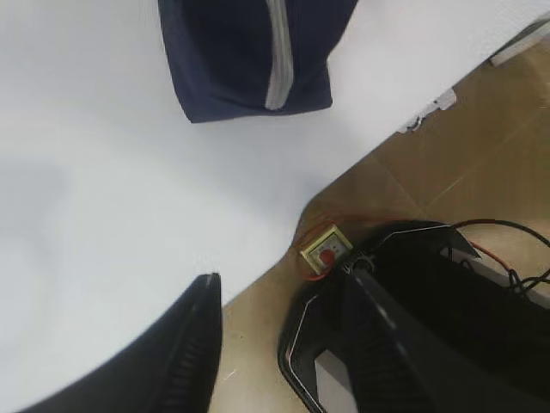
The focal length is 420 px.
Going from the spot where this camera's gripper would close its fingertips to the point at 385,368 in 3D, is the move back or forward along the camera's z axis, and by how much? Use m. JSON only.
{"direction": "back", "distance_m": 0.038}

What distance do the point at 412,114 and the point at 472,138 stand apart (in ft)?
3.10

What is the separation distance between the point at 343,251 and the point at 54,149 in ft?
2.78

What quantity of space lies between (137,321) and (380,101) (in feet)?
1.01

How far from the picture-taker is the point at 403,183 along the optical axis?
1218 mm

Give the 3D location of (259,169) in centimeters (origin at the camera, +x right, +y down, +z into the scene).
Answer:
(-1.4, -2.1, 40.3)

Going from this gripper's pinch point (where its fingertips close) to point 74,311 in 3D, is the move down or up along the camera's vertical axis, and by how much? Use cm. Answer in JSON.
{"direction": "down", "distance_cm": 6.8}

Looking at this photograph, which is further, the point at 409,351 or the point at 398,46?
the point at 398,46

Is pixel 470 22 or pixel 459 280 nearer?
pixel 470 22

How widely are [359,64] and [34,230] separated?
34.6 cm

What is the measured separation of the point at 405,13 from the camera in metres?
0.44

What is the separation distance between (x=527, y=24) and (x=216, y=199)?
37.5 cm

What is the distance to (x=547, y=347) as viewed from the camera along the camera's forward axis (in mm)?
541

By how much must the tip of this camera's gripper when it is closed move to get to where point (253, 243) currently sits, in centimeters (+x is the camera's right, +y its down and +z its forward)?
(-2.3, 1.1, 27.0)

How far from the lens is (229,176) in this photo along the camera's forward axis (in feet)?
1.31

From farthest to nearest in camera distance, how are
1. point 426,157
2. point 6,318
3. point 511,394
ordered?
point 426,157
point 6,318
point 511,394

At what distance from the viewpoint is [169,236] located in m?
0.39

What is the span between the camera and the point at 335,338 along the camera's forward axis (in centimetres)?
107.5

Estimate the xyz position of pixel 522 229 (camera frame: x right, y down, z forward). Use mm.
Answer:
(701, 105, 1212)

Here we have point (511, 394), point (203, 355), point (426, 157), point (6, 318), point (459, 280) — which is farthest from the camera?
point (426, 157)

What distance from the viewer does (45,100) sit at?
1.327 ft

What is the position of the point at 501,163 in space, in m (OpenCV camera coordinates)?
(0.662, -0.086, 1.247)

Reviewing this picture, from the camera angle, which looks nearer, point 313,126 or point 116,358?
point 116,358

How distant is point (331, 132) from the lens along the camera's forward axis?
1.361 ft

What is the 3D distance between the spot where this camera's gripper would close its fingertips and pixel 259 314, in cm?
111.8

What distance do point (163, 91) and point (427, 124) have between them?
3.330 ft

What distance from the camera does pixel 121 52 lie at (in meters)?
0.42
